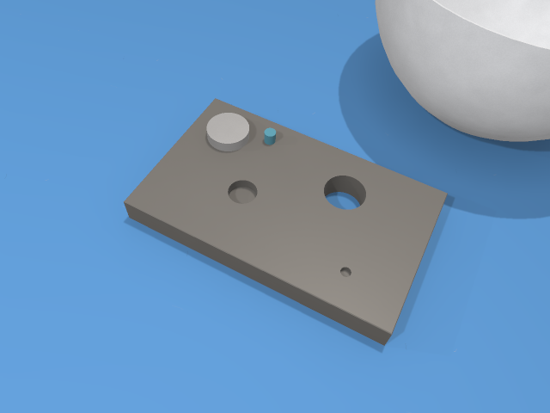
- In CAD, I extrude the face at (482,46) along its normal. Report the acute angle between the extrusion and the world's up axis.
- 89°
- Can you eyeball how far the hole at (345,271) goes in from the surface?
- 4 millimeters
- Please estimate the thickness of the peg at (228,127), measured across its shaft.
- 31 millimeters
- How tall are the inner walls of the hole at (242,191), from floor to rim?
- 8 millimeters
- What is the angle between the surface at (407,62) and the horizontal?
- 73°
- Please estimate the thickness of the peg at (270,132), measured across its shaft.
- 8 millimeters
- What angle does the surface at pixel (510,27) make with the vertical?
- 44°
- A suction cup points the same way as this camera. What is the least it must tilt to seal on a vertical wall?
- 55°
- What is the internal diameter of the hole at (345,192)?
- 29 millimeters
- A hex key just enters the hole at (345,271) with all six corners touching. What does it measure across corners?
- 7 millimeters
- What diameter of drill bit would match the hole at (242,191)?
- 20 millimeters
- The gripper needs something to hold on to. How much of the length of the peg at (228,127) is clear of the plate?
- 8 millimeters
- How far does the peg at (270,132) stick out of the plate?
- 9 millimeters
